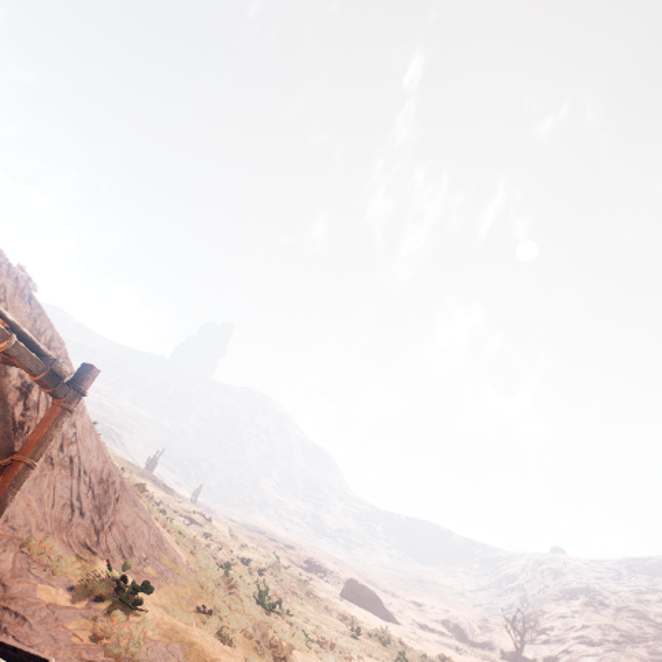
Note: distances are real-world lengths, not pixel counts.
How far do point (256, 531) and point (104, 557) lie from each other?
62096 mm

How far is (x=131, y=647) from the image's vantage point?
6112mm

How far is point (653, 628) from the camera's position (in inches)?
2004

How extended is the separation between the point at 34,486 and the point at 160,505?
34.5 meters

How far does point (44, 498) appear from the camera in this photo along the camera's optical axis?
834 cm

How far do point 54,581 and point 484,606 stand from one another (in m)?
78.8

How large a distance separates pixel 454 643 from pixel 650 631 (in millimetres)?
23613

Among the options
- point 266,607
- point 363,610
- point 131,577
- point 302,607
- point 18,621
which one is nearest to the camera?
point 18,621

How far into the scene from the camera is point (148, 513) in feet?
40.4

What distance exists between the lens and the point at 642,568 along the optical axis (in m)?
71.0

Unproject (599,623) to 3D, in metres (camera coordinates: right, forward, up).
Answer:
(33.41, 51.71, -36.63)

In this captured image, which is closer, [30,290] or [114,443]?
[30,290]

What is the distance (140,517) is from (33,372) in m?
7.13

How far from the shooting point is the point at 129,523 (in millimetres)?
10454

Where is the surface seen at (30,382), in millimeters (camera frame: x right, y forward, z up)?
(-6451, 9173, -1164)

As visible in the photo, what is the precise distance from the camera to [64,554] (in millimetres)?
7792

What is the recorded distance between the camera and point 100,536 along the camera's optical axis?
9214 millimetres

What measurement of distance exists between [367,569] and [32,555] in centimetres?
7946

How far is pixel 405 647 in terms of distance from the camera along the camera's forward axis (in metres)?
25.9

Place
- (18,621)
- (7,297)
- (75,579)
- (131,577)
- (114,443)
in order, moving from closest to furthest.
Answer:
(18,621)
(75,579)
(131,577)
(7,297)
(114,443)

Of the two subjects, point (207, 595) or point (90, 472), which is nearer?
point (90, 472)

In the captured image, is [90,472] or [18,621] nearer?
[18,621]

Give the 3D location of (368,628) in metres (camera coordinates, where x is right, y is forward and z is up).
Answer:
(2.70, 29.58, -21.63)
